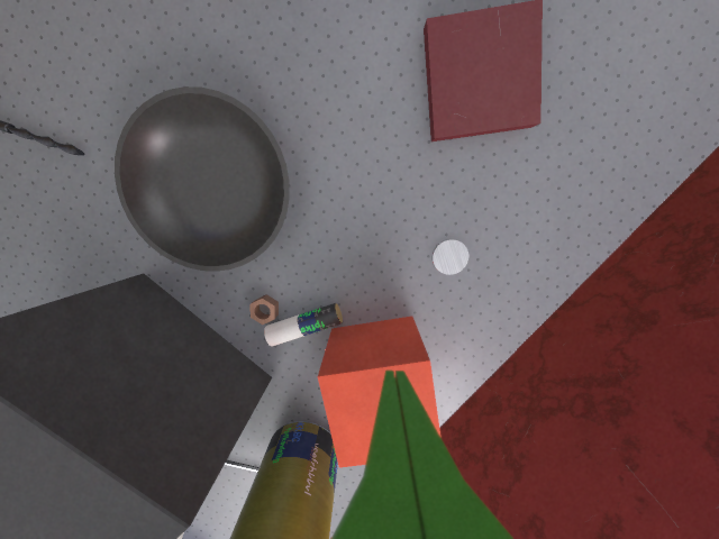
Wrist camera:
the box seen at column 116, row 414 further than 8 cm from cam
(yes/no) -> yes
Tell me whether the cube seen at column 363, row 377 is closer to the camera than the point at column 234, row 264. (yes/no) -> yes
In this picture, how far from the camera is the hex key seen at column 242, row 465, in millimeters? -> 221 mm
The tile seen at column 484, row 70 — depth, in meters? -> 0.149 m
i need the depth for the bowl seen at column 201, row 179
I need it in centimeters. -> 17.1 cm
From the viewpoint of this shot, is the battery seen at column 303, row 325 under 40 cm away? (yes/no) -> yes
